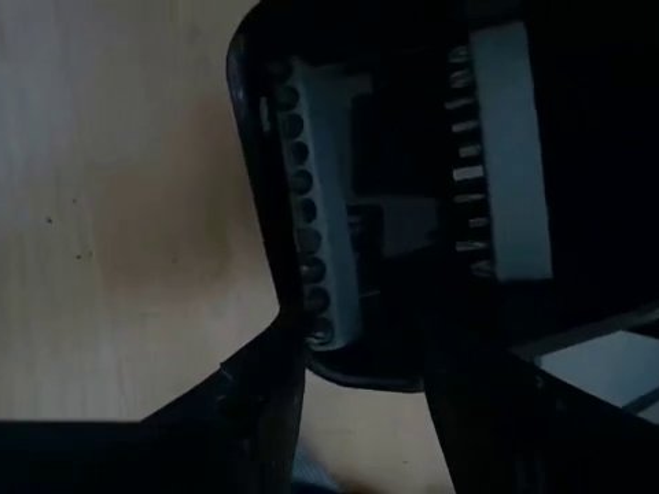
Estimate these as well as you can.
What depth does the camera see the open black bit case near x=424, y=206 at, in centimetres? 14.2 centimetres.
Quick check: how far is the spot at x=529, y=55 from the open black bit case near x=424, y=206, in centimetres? 5.6 centimetres.
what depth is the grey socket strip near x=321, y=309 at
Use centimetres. 11.1 centimetres.
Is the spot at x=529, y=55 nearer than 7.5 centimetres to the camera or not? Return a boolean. False
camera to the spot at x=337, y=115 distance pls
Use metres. 0.121 metres.
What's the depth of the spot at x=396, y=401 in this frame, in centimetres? 20.5 centimetres.
